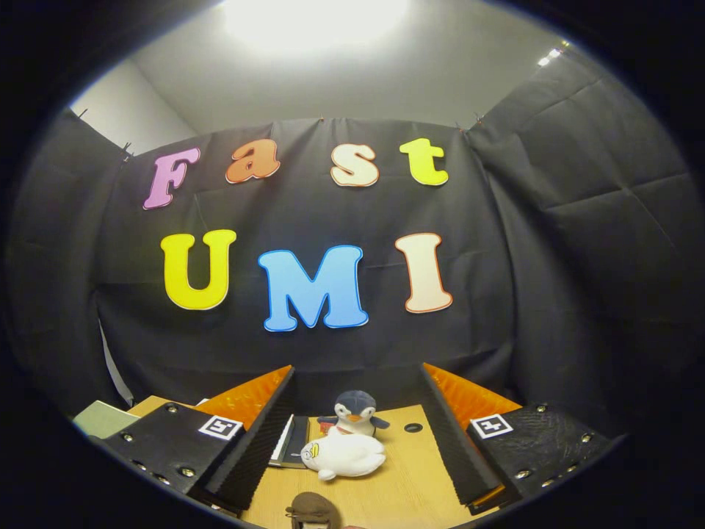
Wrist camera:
Q1. From where this photo was taken, how far away is the fuzzy penguin near (355,411)? (Unit: millimetres) Leave out the unit.
A1. 425

Q2. Depth ordering question: the spot at (492,283) in front of the spot at (295,442) relative to the camera?
A2. No.

Q3. what is distance of the spot at (230,112) to the camera
(Unit: millimetres) Leave out the unit.
A3. 1620

Q4. How far away does the spot at (320,261) sit from the point where this was shot? (Unit: millimetres) Leave out the unit.
A4. 759

Q5. Is the distance from the camera to the spot at (507,161) greater than the distance to the spot at (438,125)?
A5. No.

Q6. depth of the spot at (230,209)
(Unit: millimetres) Leave out the unit.
A6. 768

Q7. How far would I have to move to get from the fuzzy penguin near (355,411) to the spot at (230,112) in a straight line? (Unit: millimetres) Leave out the unit.
A7. 2628

Q8. Calculate the distance from the spot at (320,261) to the spot at (438,125). (Unit: millimetres) Leave out the unit.
A8. 857

